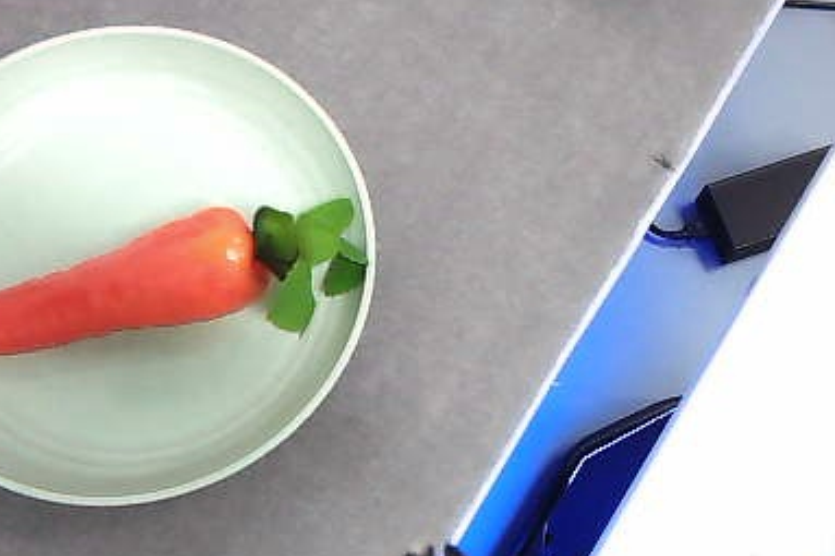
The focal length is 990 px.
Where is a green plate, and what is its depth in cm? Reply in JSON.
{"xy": [97, 136], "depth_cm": 42.5}
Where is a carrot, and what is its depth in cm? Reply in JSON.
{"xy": [192, 269], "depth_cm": 36.9}
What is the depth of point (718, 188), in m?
1.111
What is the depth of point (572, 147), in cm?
43.4
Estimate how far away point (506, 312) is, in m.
0.416
